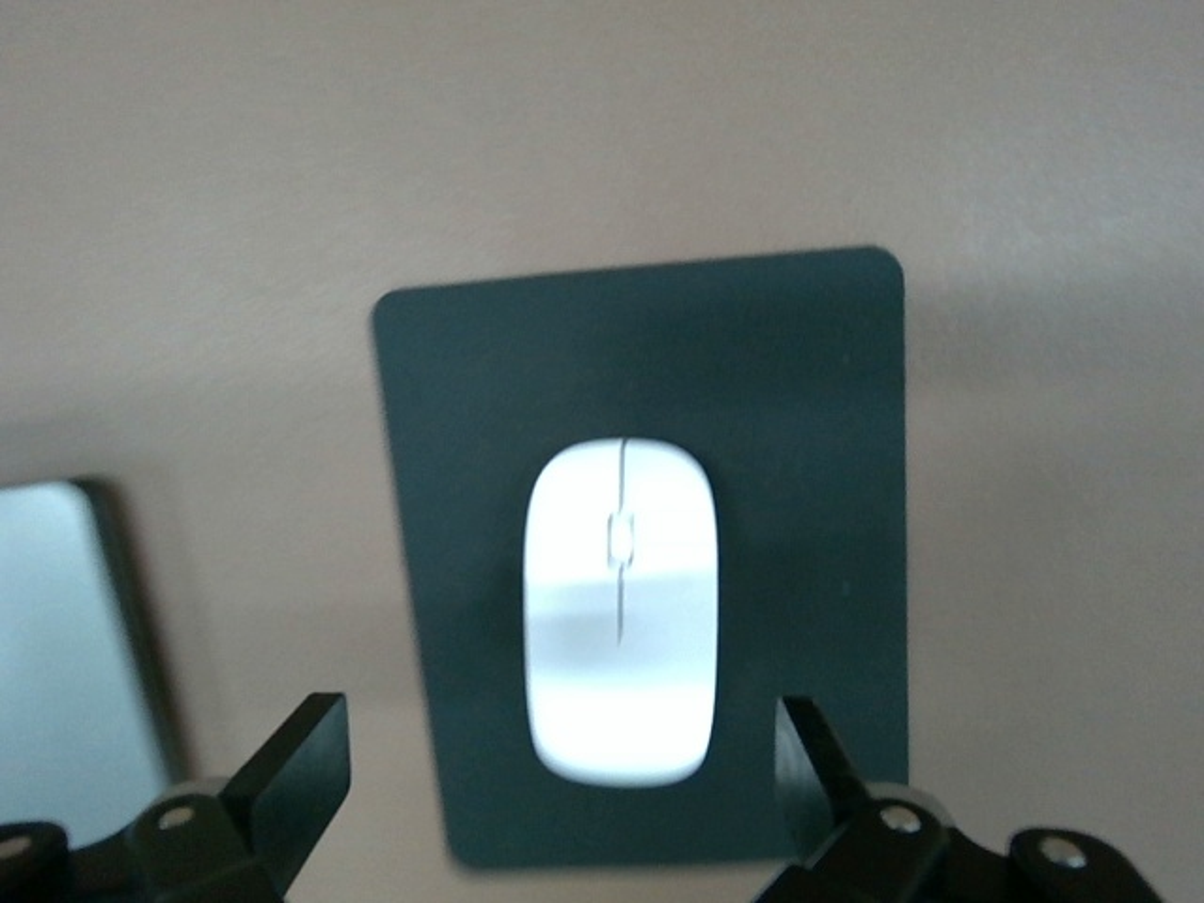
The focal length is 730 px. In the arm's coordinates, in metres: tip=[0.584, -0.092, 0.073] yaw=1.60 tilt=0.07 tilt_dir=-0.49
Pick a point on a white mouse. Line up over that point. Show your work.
White mouse: at (619, 606)
Spot straight below the gripper: (578, 647)
Error right in the image: about 0.012 m
Error up in the image: about 0.012 m
Image right, in the arm's axes = (cos(yaw), sin(yaw)) = (cos(1.60), sin(1.60)) = (-0.029, 1.000)
Image up, in the arm's axes = (-sin(yaw), cos(yaw)) = (-1.000, -0.029)
Move = error right * image right + error up * image up = 0.012 * (-0.029, 1.000) + 0.012 * (-1.000, -0.029) = (-0.012, 0.012) m
Goal = tip + move = (0.584, -0.092) + (-0.012, 0.012) = (0.572, -0.080) m
Distance to move = sqrt((-0.012)^2 + 0.012^2) = 0.017 m
Lined up to begin with (within 0.02 m)? 0.017 < 0.02, so yes
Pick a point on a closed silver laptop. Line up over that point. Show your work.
Closed silver laptop: at (66, 640)
Spot straight below the gripper: (578, 647)
Error right in the image: about -0.170 m
Error up in the image: about -0.006 m
Image right, in the arm's axes = (cos(yaw), sin(yaw)) = (cos(1.60), sin(1.60)) = (-0.029, 1.000)
Image up, in the arm's axes = (-sin(yaw), cos(yaw)) = (-1.000, -0.029)
Move = error right * image right + error up * image up = -0.170 * (-0.029, 1.000) + (-0.006) * (-1.000, -0.029) = (0.011, -0.170) m
Goal = tip + move = (0.584, -0.092) + (0.011, -0.170) = (0.595, -0.262) m
Distance to move = sqrt(0.011^2 + (-0.170)^2) = 0.170 m
Lined up to begin with (within 0.02 m)? 0.170 >= 0.02, so no
